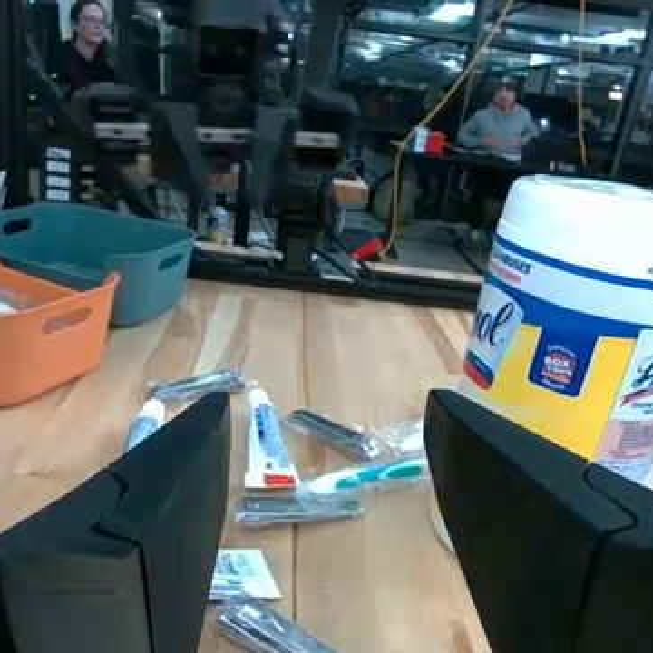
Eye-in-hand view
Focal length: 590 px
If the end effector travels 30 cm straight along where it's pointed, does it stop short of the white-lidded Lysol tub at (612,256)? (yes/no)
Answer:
No.
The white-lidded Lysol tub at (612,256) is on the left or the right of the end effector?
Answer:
Right.
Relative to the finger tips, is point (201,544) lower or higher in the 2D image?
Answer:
Lower.
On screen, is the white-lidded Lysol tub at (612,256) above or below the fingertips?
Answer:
Above.
